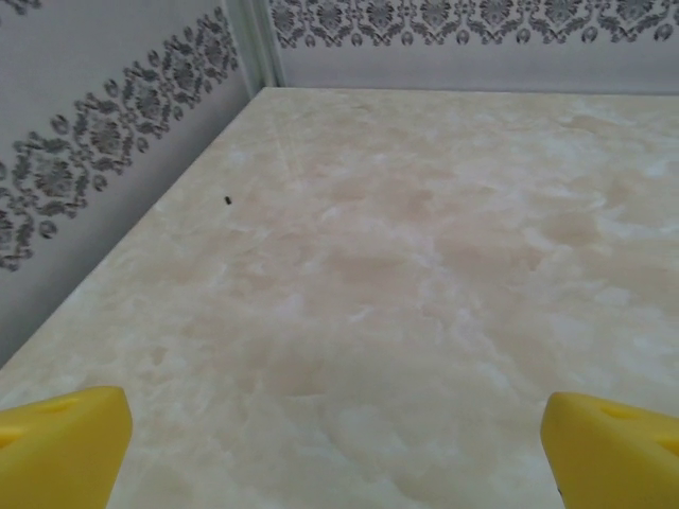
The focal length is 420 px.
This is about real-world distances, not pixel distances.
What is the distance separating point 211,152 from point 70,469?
15.96 inches

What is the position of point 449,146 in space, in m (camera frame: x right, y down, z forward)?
(0.107, -0.102, 0.381)

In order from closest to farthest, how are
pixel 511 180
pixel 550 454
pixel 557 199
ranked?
pixel 550 454 < pixel 557 199 < pixel 511 180

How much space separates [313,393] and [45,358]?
7.68 inches

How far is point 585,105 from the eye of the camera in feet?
1.283

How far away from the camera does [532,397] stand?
0.217 metres

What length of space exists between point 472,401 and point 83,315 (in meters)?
0.277

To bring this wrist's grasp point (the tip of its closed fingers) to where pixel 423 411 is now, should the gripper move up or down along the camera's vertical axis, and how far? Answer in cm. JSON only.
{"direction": "down", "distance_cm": 4.8}

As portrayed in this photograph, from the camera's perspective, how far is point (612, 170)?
325mm

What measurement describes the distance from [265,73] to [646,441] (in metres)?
0.555

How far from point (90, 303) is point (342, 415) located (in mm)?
216

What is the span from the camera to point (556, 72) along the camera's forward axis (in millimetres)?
427

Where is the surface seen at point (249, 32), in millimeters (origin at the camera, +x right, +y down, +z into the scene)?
(-101, -274, 503)

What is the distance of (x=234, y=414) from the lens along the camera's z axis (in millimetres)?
237

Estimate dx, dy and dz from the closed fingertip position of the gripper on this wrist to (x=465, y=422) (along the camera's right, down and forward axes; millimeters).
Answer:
(67, 50, 120)

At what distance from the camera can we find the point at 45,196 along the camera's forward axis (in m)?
0.329

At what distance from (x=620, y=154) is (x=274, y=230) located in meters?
0.288

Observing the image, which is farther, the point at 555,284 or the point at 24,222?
the point at 24,222

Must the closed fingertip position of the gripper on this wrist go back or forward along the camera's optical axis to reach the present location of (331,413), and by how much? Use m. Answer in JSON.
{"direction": "forward", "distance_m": 0.135}

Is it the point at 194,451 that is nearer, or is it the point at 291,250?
the point at 194,451

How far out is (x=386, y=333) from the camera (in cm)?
25.8

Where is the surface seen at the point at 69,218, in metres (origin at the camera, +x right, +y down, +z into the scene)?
(-0.222, -0.033, 0.349)

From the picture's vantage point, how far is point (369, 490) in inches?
7.86

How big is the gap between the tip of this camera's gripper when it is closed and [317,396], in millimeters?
150

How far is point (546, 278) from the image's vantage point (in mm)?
266

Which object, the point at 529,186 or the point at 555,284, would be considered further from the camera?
the point at 529,186

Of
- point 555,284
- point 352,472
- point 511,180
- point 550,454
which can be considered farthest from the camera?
point 511,180
